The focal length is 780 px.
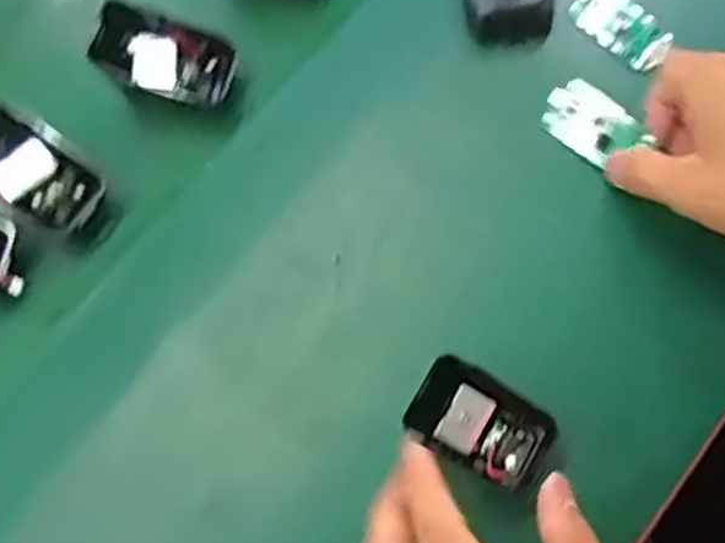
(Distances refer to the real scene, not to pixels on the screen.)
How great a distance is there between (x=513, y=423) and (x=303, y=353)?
0.382ft

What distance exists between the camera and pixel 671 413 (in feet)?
1.325

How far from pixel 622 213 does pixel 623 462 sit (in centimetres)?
13.7

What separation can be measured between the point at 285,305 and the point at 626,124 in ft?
0.672

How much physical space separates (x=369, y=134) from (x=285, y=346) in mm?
141

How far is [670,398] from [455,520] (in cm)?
19.3

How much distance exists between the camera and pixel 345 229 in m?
0.444

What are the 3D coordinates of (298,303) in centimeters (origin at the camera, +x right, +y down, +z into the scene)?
(-3.0, 1.8, 41.6)

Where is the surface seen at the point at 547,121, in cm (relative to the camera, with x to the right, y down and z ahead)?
(10.5, -8.2, 43.2)

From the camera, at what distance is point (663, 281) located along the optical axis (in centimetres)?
40.6

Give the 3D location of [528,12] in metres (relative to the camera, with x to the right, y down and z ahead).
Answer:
(0.095, -0.141, 0.441)

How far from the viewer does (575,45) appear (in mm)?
456

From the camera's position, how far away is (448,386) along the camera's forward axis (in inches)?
13.97

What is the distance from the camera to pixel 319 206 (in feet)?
1.483

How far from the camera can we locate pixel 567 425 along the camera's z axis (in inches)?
16.42

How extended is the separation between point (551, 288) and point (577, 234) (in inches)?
1.29

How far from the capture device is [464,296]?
43.1 cm

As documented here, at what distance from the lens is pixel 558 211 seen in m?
0.419
